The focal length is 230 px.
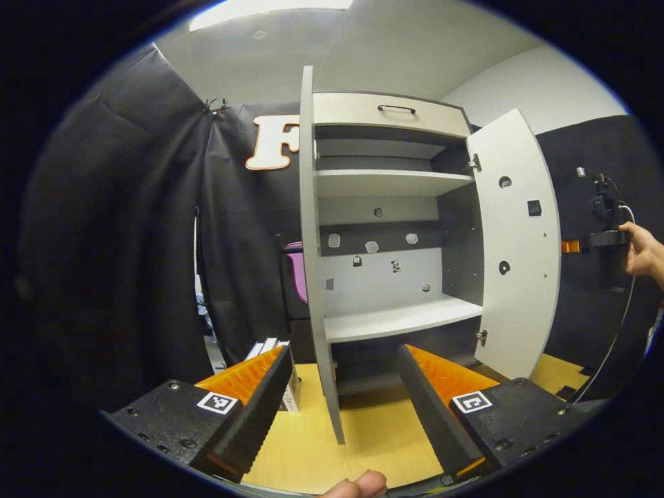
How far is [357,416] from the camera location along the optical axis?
18.96 inches

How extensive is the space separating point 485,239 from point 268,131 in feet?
3.037

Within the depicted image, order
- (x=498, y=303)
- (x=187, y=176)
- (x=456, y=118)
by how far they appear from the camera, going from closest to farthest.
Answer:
(x=498, y=303)
(x=456, y=118)
(x=187, y=176)

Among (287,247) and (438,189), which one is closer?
(438,189)

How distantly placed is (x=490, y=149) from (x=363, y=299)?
686mm

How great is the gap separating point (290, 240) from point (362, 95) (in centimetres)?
61.8

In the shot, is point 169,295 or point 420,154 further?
point 420,154

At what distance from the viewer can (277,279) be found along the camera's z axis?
0.816 meters

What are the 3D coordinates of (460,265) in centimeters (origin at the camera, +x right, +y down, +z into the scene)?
(43.2, 6.1, 65.1)

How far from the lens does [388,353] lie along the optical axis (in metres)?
0.674

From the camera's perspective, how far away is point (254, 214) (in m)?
0.797

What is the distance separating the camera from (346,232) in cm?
76.2

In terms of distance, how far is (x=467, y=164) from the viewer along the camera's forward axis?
20.94 inches

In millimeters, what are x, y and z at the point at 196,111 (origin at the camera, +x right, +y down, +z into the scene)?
(-570, -644, 606)

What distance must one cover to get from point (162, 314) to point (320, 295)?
2.078 feet

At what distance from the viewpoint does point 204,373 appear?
607 millimetres

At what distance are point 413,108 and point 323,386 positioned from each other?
2.457 feet

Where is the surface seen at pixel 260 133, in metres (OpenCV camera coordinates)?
(-0.310, -0.555, 0.784)

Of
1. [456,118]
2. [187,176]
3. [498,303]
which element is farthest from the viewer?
[187,176]

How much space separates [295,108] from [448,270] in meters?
1.015

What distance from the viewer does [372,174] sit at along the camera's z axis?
52.7cm

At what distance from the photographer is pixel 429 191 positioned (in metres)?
0.702
